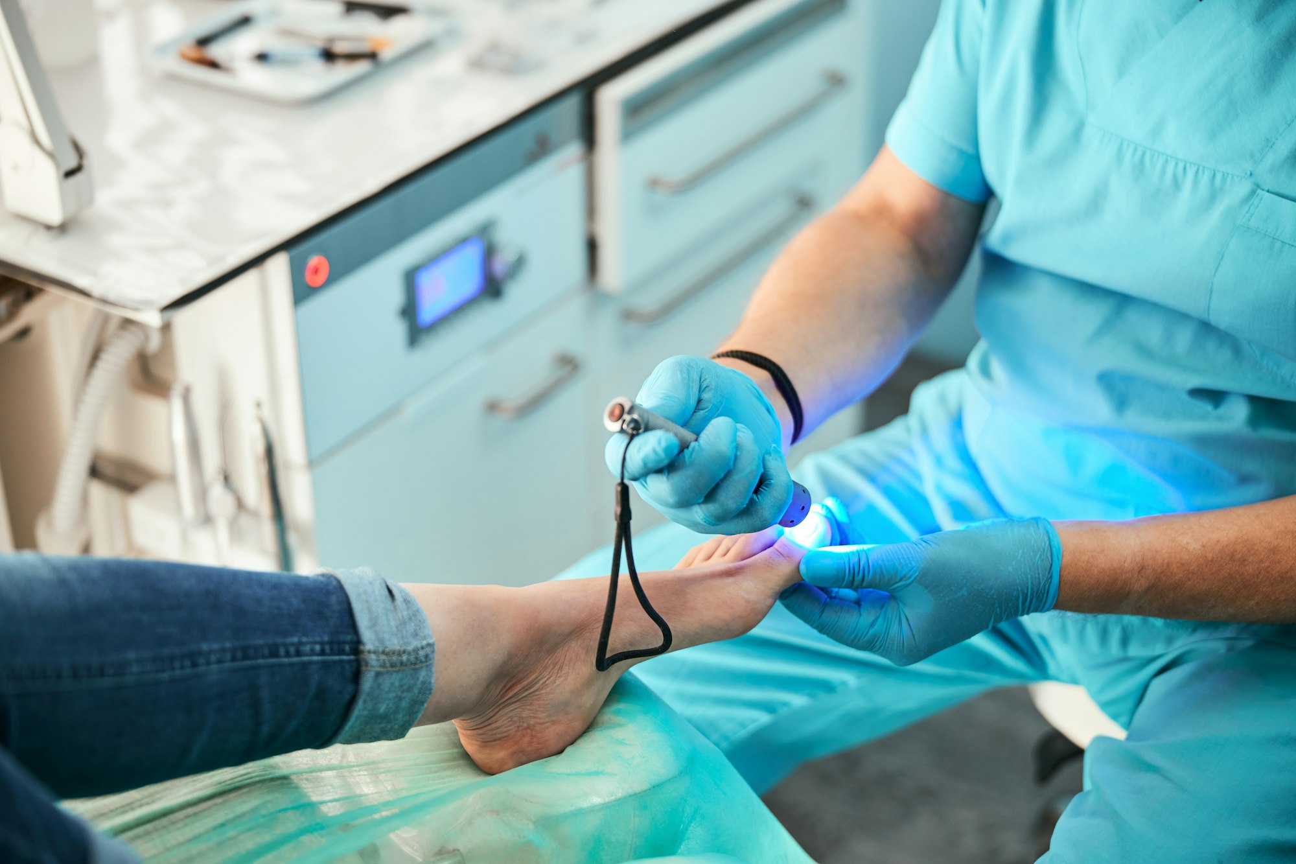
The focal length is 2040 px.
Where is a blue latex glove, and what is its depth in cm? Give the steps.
Position in the image: (928, 586)
Edges: (793, 612), (1060, 563)
Size in the image = sqrt((1060 - 793)^2 + (612 - 563)^2) = 271 px
Real size: about 16.0 cm
Distance from the camera = focal length * real size / size in the image = 2040 * 16.0 / 271 = 120.4 cm
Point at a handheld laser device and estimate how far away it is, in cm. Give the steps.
Position in the image: (649, 422)
Edges: (608, 404), (807, 510)
Size in the image = sqrt((807 - 608)^2 + (510 - 404)^2) = 225 px
Real size: about 12.1 cm
Distance from the camera = focal length * real size / size in the image = 2040 * 12.1 / 225 = 109.7 cm
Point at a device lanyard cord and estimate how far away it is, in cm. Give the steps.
Position in the image: (635, 584)
Edges: (627, 659), (630, 433)
Size in the image = sqrt((630 - 627)^2 + (659 - 433)^2) = 226 px
Real size: about 13.0 cm
Distance from the camera = focal length * real size / size in the image = 2040 * 13.0 / 226 = 117.3 cm
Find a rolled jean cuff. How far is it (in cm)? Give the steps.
Position in the image: (386, 658)
Edges: (381, 576), (389, 739)
Size in the image = sqrt((389 - 381)^2 + (739 - 576)^2) = 163 px
Real size: about 8.8 cm
Distance from the camera = focal length * real size / size in the image = 2040 * 8.8 / 163 = 110.1 cm
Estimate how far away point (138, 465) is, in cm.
160.7
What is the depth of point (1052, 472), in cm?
133.2
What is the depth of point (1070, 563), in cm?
121.8
